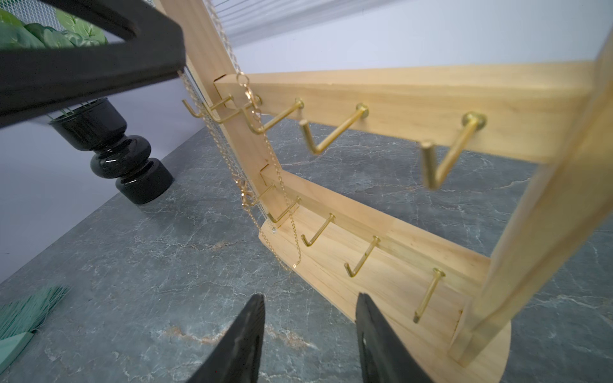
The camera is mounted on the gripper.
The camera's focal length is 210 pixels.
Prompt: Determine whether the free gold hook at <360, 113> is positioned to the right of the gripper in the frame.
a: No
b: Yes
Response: b

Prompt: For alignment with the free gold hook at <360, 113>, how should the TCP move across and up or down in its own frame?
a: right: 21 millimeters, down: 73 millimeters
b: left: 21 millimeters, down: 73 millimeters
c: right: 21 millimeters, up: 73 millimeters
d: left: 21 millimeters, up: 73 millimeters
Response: c

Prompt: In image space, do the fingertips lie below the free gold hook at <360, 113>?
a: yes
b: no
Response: a

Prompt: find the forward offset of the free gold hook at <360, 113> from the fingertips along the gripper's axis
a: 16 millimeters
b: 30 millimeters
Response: b

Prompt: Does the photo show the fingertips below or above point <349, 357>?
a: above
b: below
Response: a

